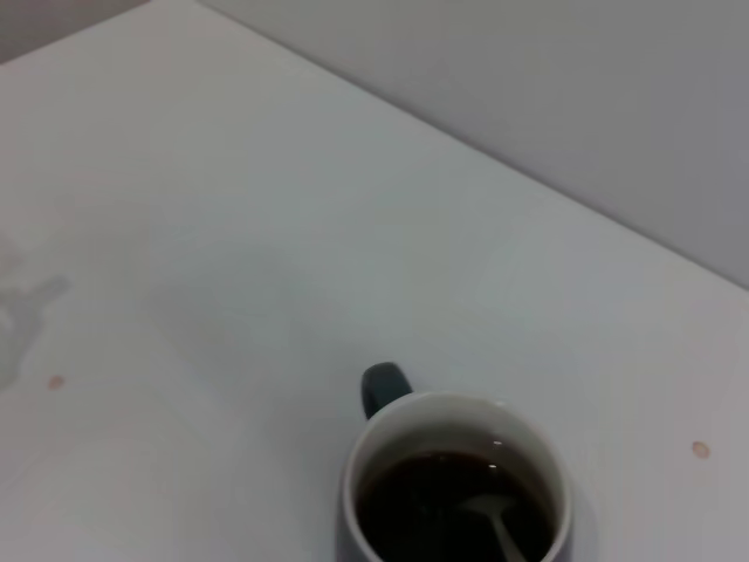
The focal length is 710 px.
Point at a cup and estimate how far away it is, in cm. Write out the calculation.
Position in the image: (451, 406)
Edge pixels: (348, 464), (557, 464)
Apparent size = 557 - 348 = 209 px
Physical size ≈ 8.0 cm
Distance = focal length × physical size / apparent size = 710 × 8.0 / 209 = 27.2 cm
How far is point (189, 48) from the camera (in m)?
0.61
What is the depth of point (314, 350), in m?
0.39
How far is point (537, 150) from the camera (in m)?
0.47
